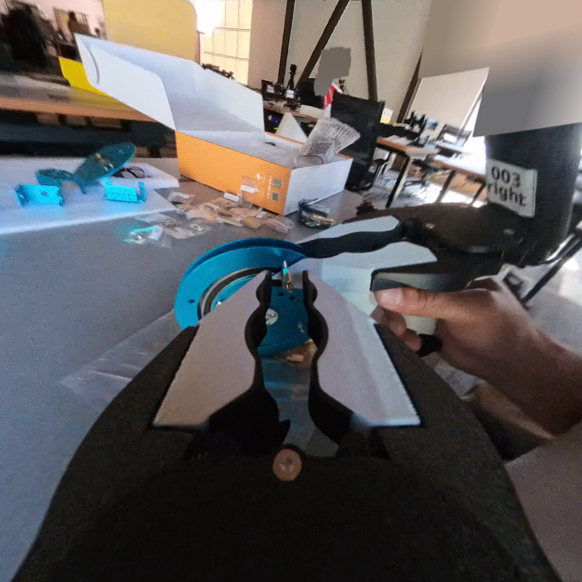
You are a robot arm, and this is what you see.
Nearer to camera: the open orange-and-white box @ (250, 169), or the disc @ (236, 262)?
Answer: The disc
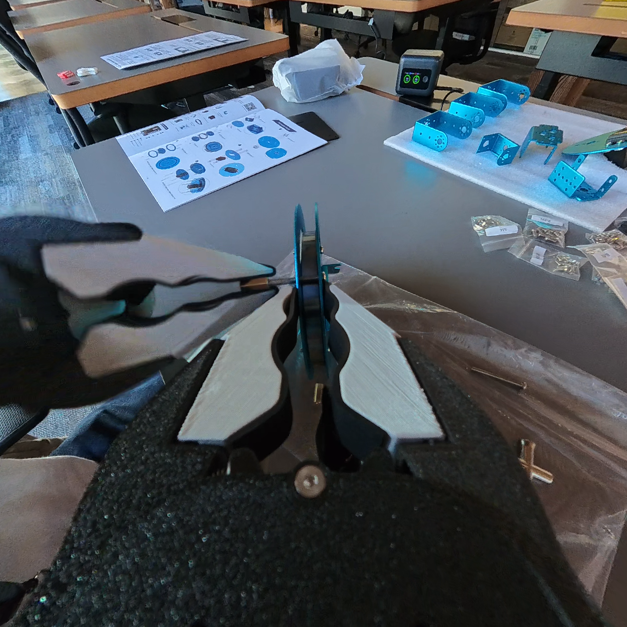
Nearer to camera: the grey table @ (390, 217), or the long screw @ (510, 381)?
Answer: The long screw
